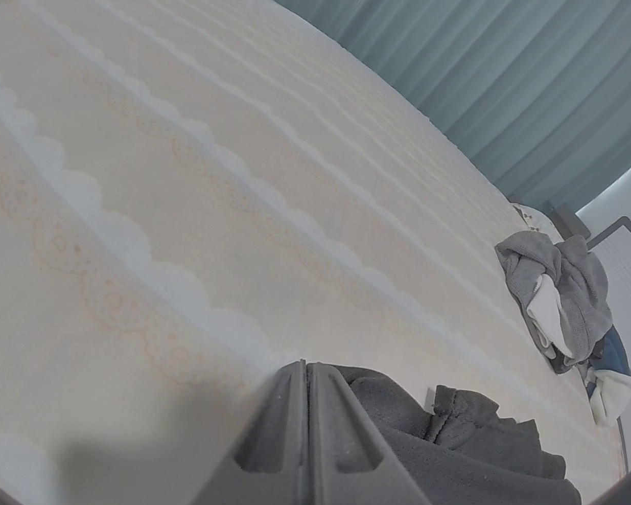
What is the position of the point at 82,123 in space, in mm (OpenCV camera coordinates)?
(-116, -62, 95)

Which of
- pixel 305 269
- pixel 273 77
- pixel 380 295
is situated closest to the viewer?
pixel 305 269

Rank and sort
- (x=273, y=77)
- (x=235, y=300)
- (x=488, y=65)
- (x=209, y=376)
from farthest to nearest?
1. (x=488, y=65)
2. (x=273, y=77)
3. (x=235, y=300)
4. (x=209, y=376)

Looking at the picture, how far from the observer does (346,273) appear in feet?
0.486

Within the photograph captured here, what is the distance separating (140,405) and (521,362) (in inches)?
12.70

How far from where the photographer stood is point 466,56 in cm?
99.5

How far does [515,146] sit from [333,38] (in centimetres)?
113.6

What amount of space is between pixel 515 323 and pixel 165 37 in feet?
1.581

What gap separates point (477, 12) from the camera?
84.1 cm

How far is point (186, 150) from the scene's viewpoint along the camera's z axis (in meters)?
0.127

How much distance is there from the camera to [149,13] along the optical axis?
0.630 feet

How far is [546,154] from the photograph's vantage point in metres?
1.101

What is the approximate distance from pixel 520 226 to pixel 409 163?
2.475 feet

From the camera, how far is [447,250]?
25.3 centimetres

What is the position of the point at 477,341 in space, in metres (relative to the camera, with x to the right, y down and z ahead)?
(0.132, 0.074, 0.194)

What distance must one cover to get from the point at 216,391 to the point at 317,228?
0.335ft

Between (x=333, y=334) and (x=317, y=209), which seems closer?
(x=333, y=334)

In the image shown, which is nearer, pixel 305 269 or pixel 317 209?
pixel 305 269

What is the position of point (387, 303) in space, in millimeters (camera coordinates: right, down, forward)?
(43, 30, 155)

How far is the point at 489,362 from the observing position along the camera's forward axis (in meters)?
0.188

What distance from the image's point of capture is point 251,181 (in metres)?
0.144

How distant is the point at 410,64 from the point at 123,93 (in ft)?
4.746

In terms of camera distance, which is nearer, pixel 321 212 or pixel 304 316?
pixel 304 316
